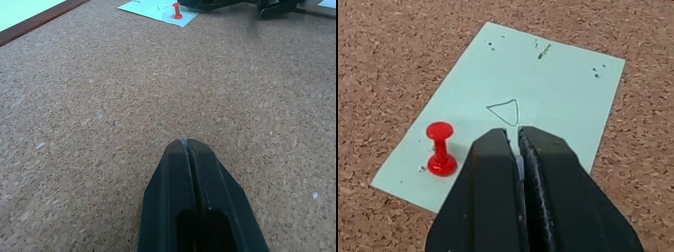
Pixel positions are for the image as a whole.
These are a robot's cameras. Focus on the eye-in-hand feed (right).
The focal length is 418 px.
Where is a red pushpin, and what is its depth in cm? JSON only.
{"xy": [441, 149], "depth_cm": 10.5}
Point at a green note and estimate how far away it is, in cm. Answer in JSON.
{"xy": [550, 88], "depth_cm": 13.0}
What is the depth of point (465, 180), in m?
0.08
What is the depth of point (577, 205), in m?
0.07
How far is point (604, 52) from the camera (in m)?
0.14
